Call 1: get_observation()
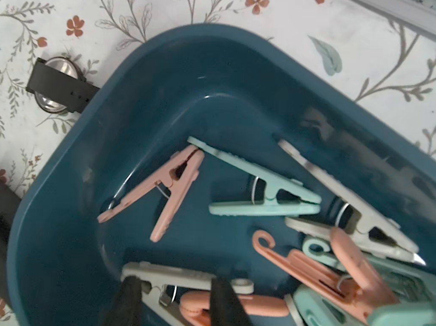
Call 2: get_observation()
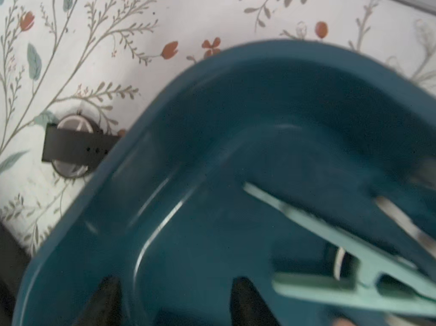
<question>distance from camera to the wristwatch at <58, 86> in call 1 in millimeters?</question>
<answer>186 mm</answer>
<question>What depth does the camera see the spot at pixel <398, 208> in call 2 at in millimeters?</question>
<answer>130 mm</answer>
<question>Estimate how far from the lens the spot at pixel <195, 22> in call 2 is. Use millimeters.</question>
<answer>161 mm</answer>
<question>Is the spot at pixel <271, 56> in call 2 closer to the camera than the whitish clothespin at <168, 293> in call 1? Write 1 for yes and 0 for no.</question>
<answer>1</answer>
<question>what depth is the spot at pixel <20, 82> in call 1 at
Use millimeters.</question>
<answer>204 mm</answer>
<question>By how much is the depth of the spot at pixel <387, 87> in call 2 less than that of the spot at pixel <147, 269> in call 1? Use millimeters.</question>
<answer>98 mm</answer>
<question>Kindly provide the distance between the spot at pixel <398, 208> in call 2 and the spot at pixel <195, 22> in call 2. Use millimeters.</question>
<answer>130 mm</answer>
